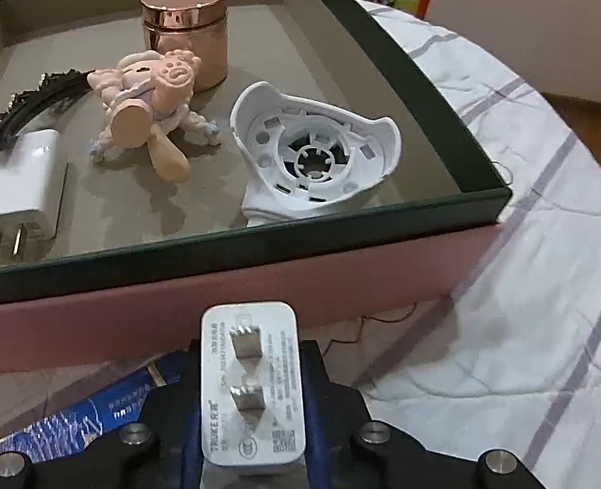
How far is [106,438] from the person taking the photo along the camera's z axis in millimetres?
71

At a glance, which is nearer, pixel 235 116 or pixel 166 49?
pixel 235 116

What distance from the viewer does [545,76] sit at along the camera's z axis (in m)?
1.51

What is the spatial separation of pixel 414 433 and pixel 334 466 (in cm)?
6.9

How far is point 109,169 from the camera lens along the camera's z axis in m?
0.18

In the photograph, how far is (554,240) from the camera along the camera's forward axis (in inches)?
7.44

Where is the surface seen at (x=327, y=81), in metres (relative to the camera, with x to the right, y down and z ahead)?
(0.017, -0.096, 0.236)

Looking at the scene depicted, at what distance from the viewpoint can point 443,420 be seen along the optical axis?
13.4 cm

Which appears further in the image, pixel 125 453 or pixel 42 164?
pixel 42 164

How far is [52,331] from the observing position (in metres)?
0.11

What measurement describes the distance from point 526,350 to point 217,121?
180 millimetres

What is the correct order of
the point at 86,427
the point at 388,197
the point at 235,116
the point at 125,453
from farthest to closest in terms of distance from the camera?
the point at 388,197
the point at 235,116
the point at 86,427
the point at 125,453

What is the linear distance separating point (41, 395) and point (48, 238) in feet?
0.21

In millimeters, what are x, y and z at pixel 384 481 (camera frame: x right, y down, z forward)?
(17, 43, 68)

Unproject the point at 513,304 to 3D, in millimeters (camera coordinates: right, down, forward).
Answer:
(93, 25, 165)

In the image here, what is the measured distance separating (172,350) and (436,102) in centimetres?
13.3

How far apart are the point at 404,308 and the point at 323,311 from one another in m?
0.04

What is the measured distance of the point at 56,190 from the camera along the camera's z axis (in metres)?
0.16

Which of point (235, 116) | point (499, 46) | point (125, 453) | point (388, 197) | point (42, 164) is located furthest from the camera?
point (499, 46)

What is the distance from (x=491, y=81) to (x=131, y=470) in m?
0.31

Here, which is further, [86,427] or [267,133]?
[267,133]

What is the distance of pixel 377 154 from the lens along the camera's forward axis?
0.14 meters

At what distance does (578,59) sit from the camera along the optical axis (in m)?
1.45
